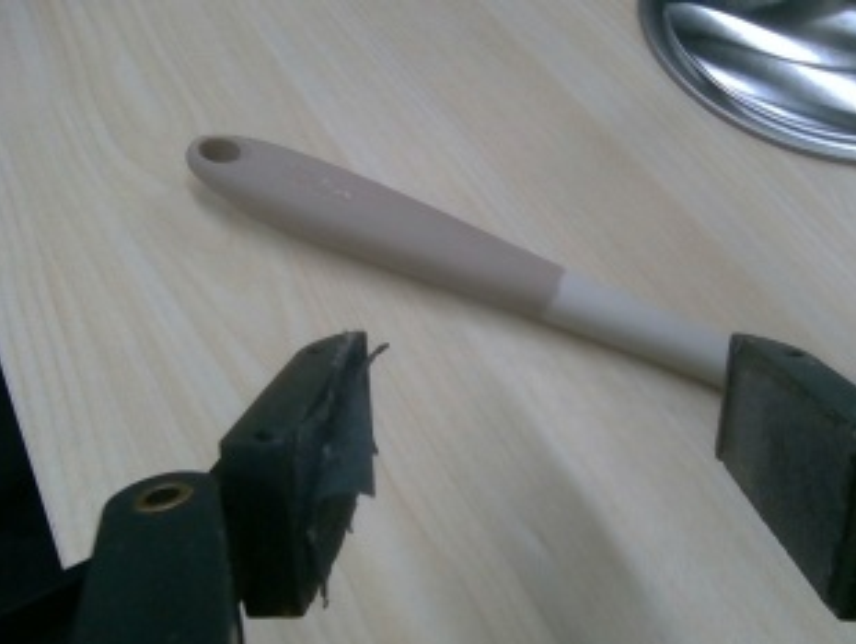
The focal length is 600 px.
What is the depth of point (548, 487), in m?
0.149
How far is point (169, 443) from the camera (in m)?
0.151
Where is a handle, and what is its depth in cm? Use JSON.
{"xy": [302, 194], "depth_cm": 17.0}
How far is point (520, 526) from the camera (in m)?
0.144
